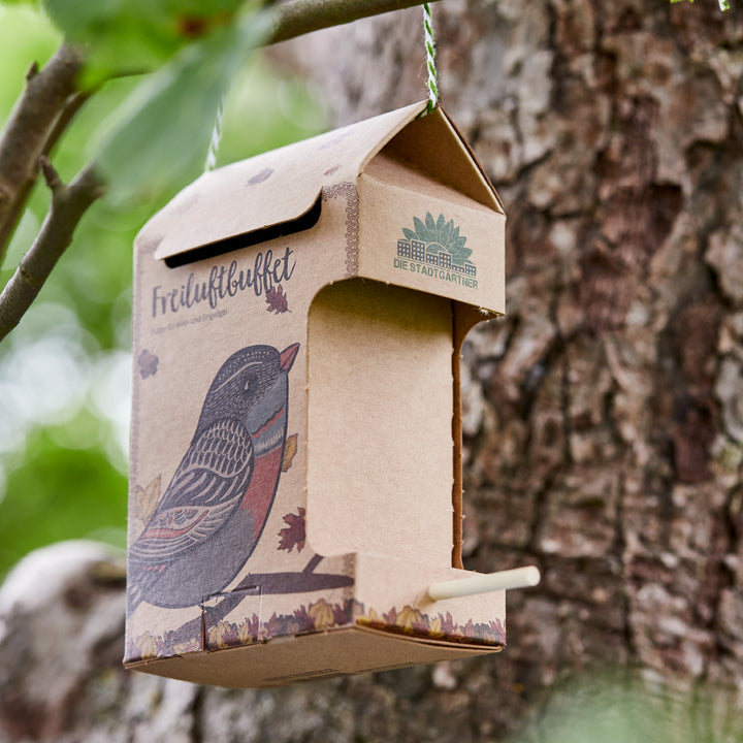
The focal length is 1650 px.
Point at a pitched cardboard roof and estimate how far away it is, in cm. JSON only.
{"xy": [308, 175], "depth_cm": 45.8}
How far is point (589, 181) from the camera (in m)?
0.683
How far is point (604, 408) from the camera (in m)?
0.665
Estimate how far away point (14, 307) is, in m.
0.468
